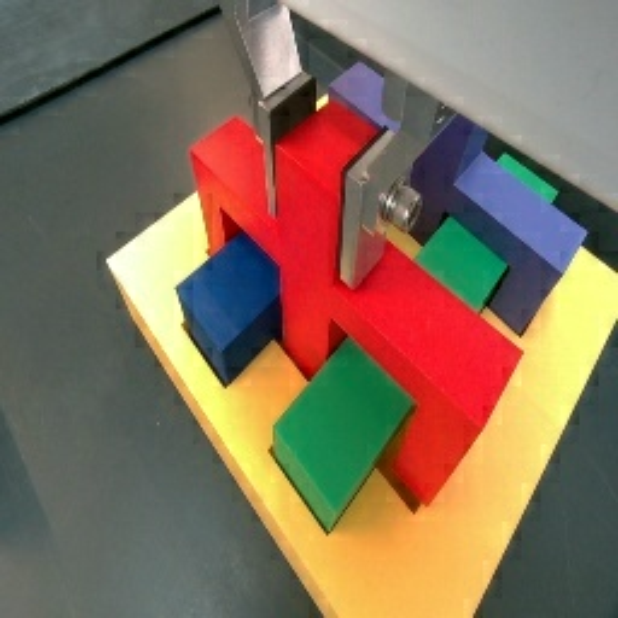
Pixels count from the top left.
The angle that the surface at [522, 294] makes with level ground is 88°.
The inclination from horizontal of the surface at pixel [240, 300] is 1°.
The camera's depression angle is 57°.
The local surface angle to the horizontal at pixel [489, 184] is 1°.
